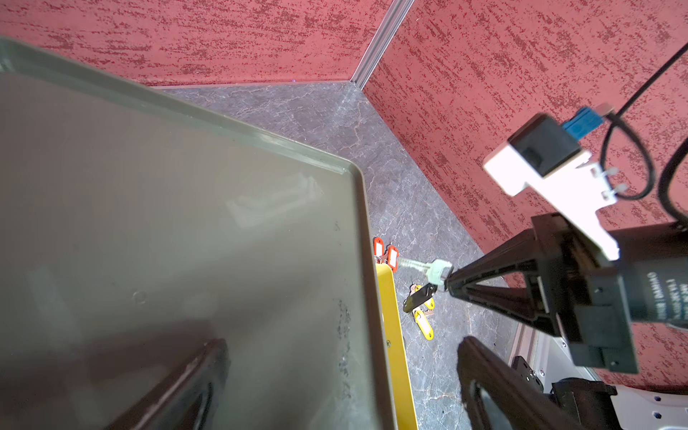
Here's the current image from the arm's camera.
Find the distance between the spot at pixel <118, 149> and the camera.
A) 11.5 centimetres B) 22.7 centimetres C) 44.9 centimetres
A
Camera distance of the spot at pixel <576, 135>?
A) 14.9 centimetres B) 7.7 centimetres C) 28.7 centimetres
A
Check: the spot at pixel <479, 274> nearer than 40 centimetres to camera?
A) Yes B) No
A
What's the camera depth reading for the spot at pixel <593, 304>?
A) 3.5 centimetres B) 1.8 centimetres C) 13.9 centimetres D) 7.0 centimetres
C
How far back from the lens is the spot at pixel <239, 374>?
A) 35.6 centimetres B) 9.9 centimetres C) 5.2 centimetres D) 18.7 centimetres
B
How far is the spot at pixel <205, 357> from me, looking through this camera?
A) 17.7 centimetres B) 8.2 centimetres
B
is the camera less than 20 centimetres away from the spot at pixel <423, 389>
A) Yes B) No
B
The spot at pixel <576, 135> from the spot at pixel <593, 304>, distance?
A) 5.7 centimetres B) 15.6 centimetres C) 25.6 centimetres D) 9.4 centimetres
D
